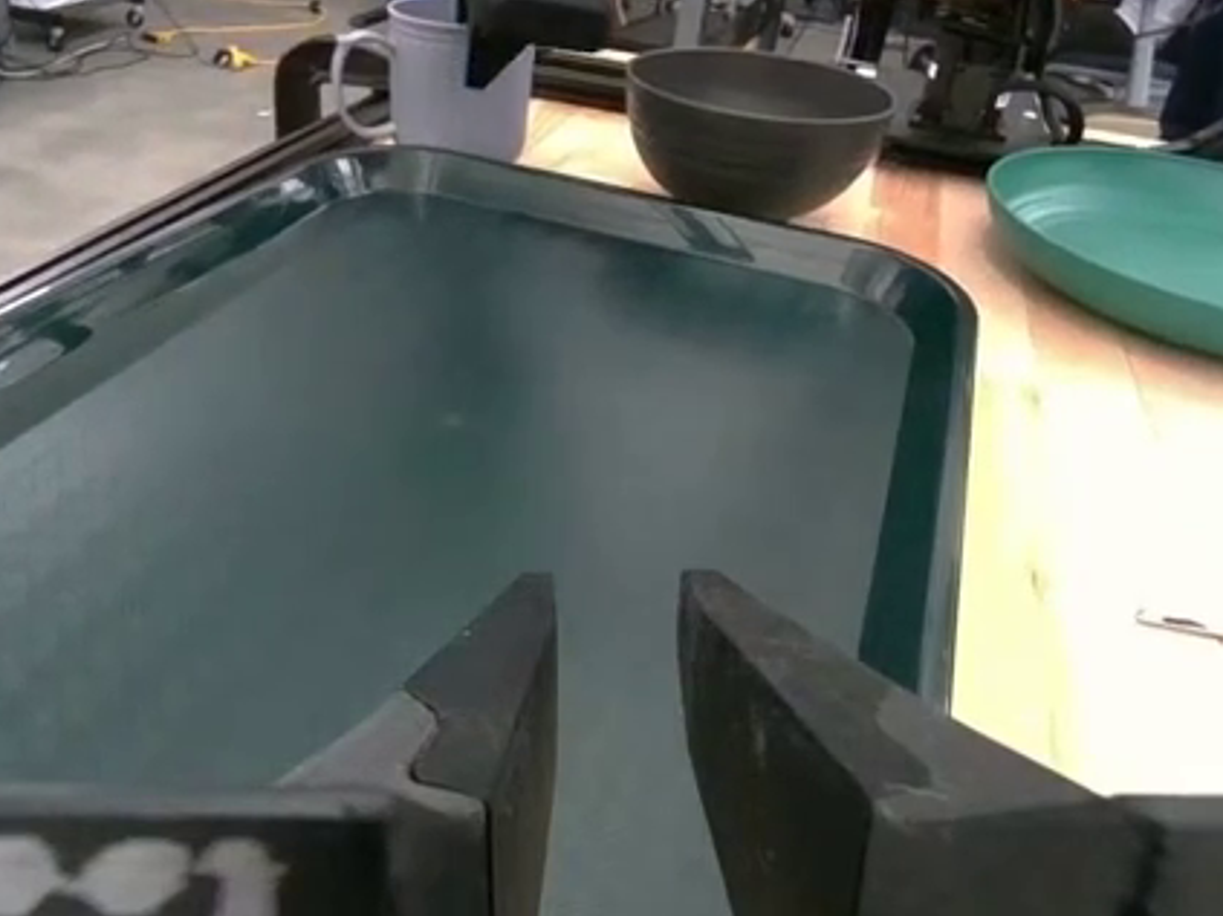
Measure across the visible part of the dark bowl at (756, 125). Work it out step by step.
Real span ≈ 13.7 cm
Edge pixels: (628, 111), (873, 155)
Span in pixels = sqrt((873 - 628)^2 + (155 - 111)^2) = 249 px
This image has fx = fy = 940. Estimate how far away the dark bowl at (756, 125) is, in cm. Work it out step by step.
Depth = focal length * real span / span in pixels = 940 * 13.7 / 249 = 51.7 cm
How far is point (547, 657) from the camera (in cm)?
8.6
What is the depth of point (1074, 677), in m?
0.27
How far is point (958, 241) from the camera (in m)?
0.55
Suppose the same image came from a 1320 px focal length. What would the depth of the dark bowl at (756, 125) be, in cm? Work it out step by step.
Depth = focal length * real span / span in pixels = 1320 * 13.7 / 249 = 72.6 cm
